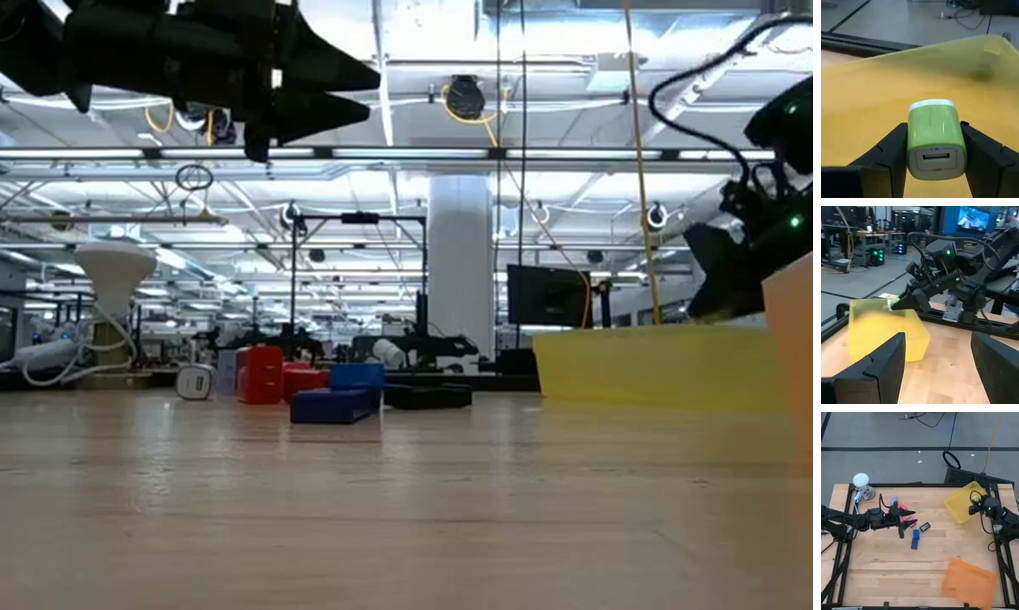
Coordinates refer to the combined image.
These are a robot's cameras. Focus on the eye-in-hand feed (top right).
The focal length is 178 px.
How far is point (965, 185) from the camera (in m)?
0.165
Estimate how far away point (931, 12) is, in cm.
216.2
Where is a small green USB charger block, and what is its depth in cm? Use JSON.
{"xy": [935, 137], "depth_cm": 8.1}
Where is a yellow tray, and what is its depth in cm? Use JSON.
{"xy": [821, 104], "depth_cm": 22.4}
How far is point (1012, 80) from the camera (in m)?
0.190
